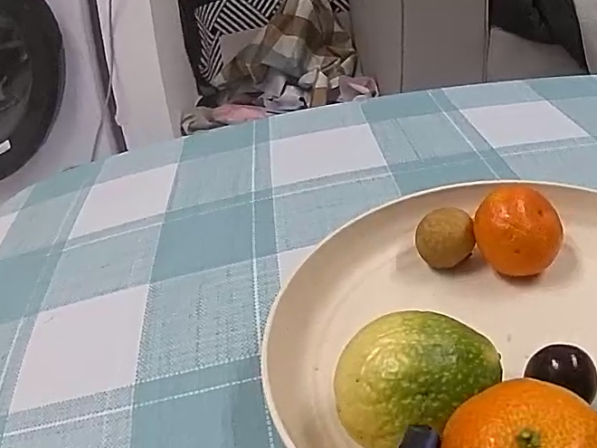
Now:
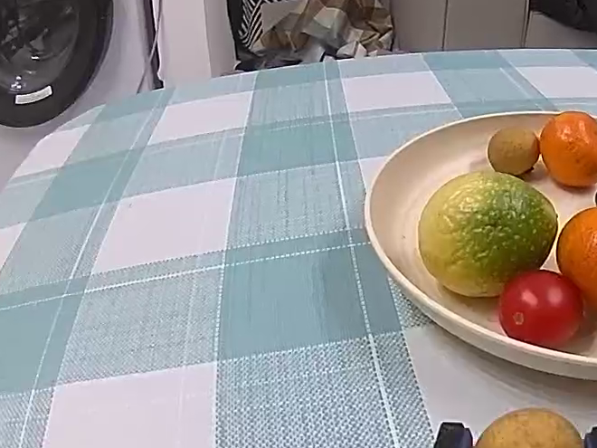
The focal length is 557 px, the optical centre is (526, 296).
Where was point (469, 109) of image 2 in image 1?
[406, 173]
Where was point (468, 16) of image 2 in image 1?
[425, 38]
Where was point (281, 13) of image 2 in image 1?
[240, 44]
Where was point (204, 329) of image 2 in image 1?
out of view
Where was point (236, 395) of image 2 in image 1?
out of view
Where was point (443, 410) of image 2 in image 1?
out of view
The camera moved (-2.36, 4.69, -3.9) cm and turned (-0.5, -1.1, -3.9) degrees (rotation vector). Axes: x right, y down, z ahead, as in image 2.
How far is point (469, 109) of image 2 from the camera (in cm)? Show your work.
In image 1: (406, 173)
Lens distortion: too large to triangulate
Estimated depth ≈ 38.1 cm
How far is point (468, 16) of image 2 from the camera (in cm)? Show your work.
In image 1: (425, 38)
Lens distortion: too large to triangulate
Estimated depth ≈ 103.4 cm
